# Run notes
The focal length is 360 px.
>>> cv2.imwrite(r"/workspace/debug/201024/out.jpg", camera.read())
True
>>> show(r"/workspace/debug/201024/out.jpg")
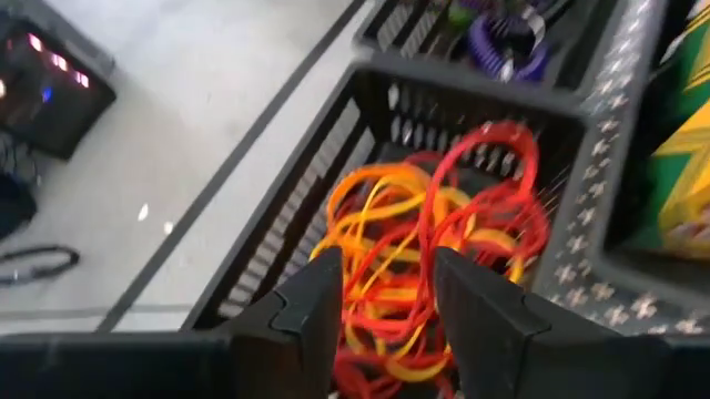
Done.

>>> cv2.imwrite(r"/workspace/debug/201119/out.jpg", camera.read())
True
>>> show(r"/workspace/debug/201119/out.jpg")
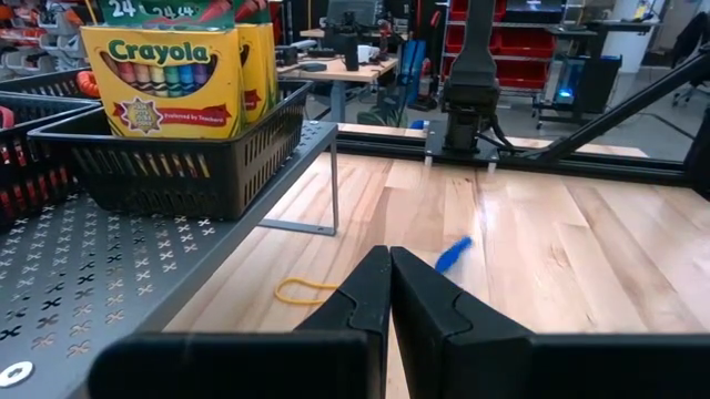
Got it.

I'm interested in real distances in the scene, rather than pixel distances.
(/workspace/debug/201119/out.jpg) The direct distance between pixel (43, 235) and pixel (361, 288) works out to 8 inches.
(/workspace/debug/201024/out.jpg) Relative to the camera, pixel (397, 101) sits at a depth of 7 inches.
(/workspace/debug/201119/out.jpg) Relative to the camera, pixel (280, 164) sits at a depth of 10 inches.
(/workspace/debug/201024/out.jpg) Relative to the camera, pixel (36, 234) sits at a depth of 64 inches.
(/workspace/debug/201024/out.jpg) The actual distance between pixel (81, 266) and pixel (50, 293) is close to 6 inches.
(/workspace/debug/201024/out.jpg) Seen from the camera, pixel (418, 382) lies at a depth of 6 inches.
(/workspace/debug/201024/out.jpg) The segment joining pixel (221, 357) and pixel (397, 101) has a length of 7 inches.
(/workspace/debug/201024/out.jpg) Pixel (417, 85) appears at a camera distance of 7 inches.
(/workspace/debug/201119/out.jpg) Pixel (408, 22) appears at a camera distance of 137 inches.
